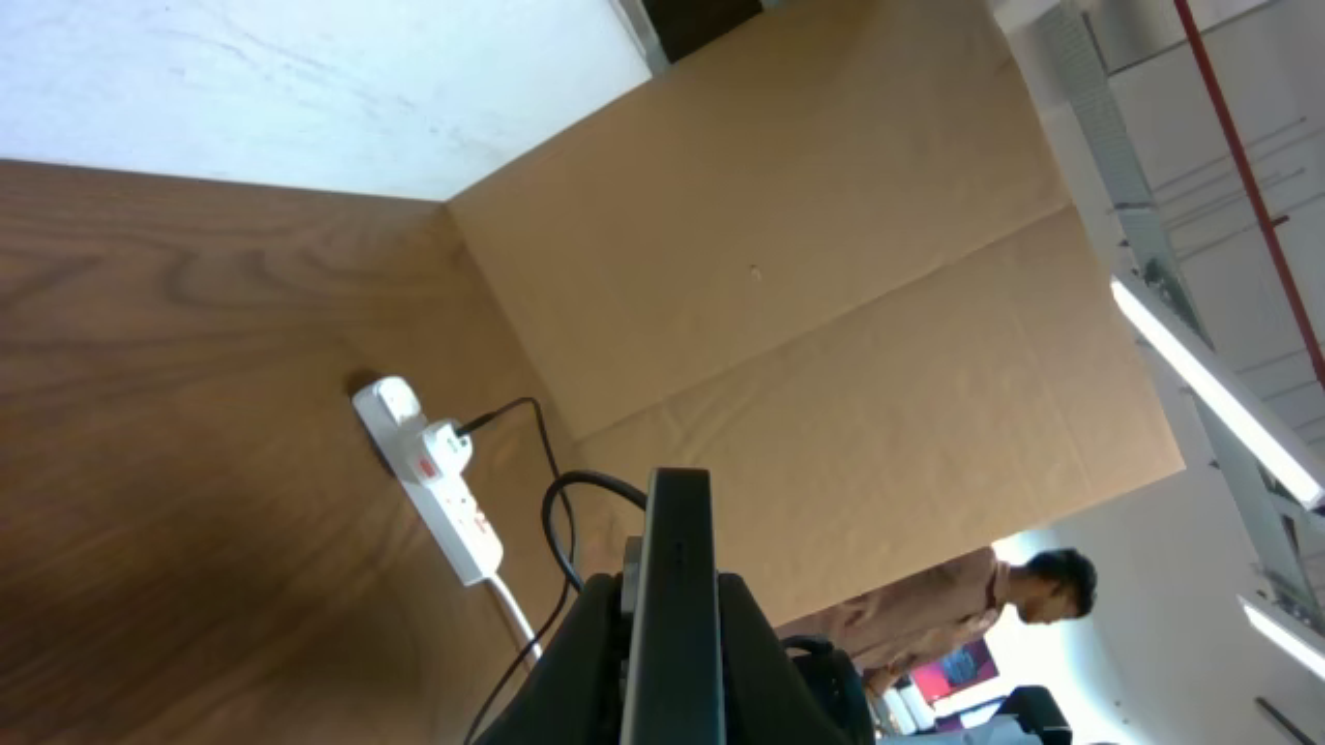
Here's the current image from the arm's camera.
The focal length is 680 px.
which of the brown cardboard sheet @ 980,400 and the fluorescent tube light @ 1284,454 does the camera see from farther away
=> The fluorescent tube light is the more distant one.
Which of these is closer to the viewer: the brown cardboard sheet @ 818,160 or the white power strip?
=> Should be the white power strip.
